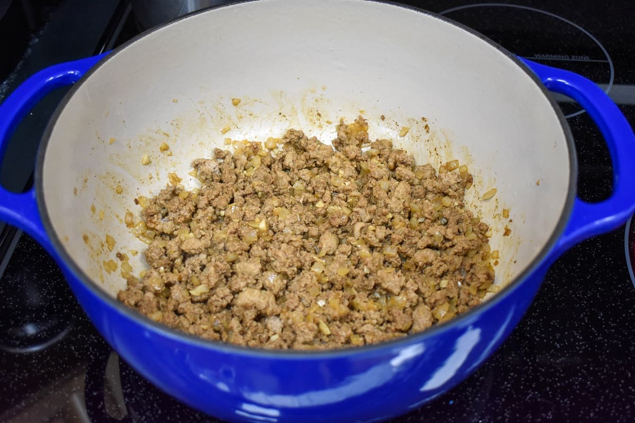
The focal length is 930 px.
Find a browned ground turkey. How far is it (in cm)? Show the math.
Pixel: (311, 244)
Endpoints: (126, 274), (484, 234)
Size in the image = sqrt((484 - 126)^2 + (274 - 234)^2) = 360 px
Actual size ≈ 20.5 cm
Depth = focal length * actual size / size in the image = 930 * 20.5 / 360 = 53.0 cm
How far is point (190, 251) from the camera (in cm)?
53.1
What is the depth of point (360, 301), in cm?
50.2
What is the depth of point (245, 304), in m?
0.493
